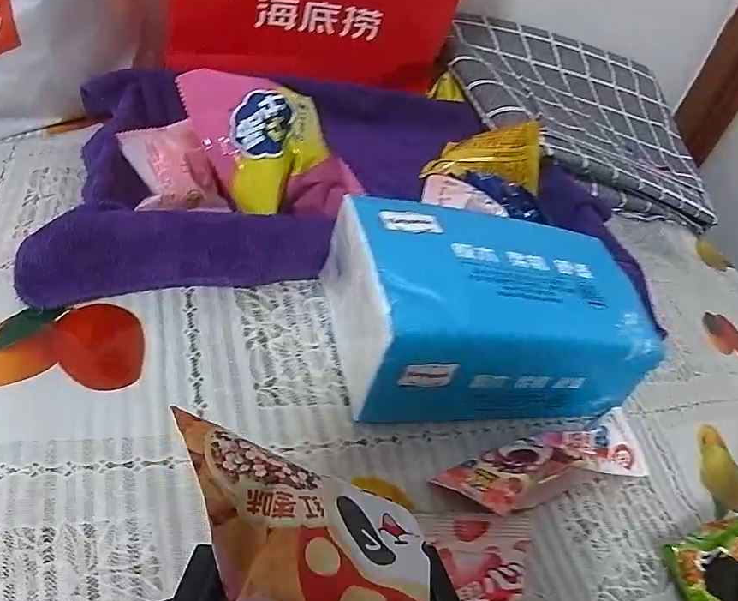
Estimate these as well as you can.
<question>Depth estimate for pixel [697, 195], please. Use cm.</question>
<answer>51.9 centimetres</answer>
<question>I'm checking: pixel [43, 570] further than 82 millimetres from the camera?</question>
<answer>yes</answer>
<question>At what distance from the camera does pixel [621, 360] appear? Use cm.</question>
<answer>22.9 centimetres</answer>
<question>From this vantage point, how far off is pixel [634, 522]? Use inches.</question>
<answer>8.7 inches</answer>
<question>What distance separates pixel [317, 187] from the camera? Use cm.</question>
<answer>27.2 centimetres</answer>
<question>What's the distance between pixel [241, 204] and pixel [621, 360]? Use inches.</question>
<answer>8.0 inches</answer>
